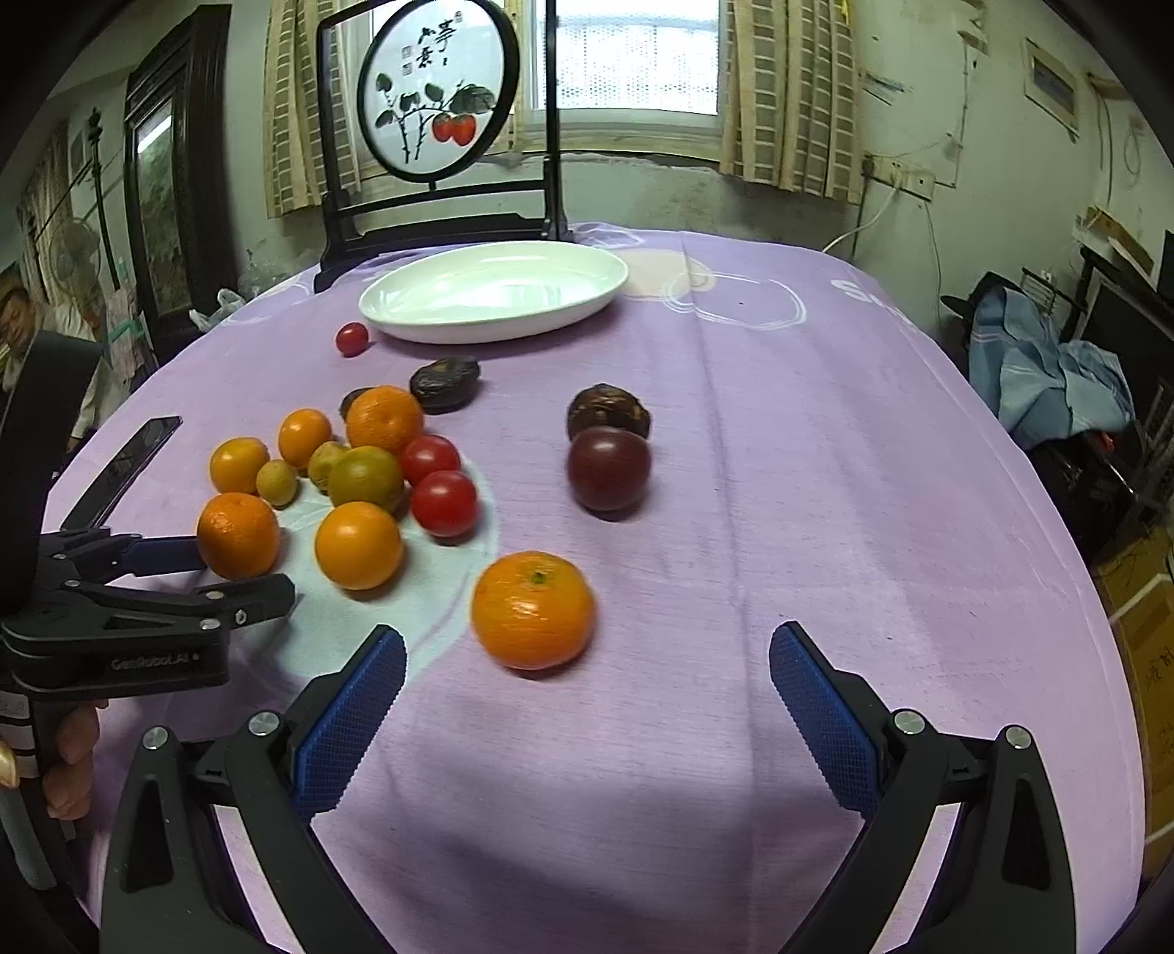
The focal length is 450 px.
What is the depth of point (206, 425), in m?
0.277
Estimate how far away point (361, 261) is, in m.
0.589
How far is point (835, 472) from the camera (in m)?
0.225
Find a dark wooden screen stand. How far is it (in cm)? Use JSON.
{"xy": [441, 147], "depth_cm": 42.9}
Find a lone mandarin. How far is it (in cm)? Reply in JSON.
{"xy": [533, 610], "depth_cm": 14.1}
